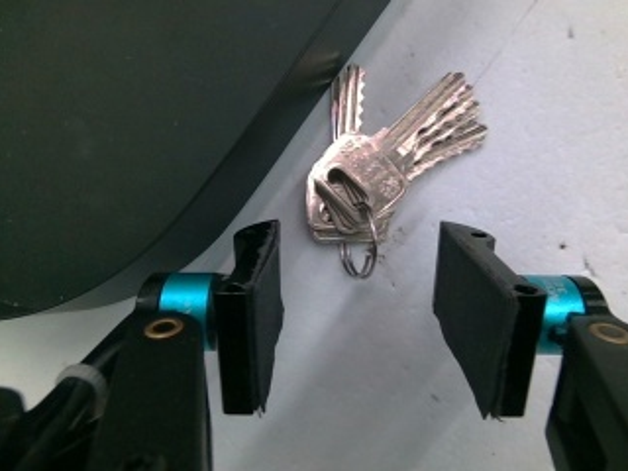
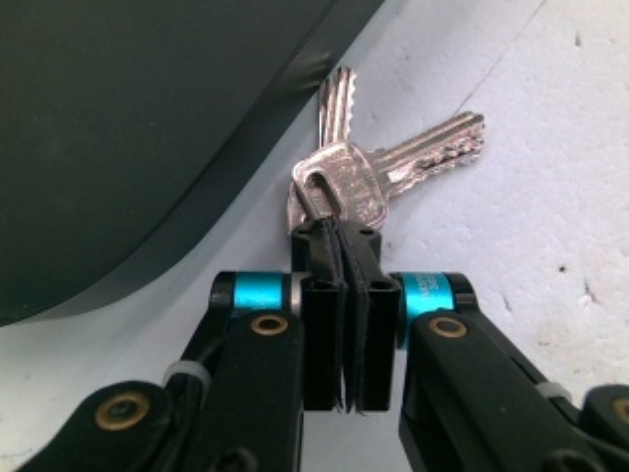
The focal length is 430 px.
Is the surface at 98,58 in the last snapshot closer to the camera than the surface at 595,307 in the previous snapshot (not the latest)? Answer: No.
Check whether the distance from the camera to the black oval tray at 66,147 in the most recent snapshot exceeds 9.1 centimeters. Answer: Yes.
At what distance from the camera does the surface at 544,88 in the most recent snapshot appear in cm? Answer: About 12.1 centimeters.
